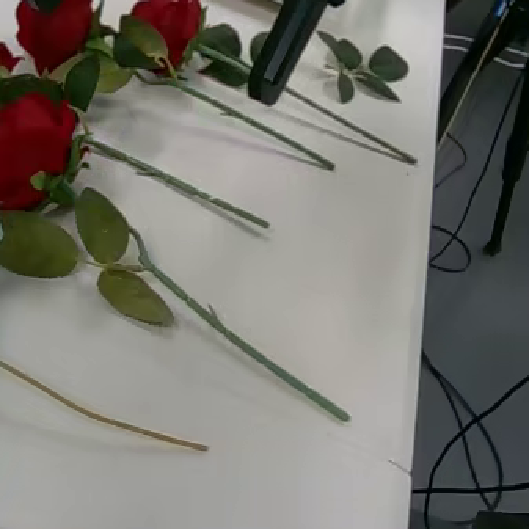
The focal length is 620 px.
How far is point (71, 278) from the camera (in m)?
0.418
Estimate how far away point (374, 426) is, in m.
0.401
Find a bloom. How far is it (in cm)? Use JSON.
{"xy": [52, 40], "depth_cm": 52.9}
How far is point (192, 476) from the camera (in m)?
0.348
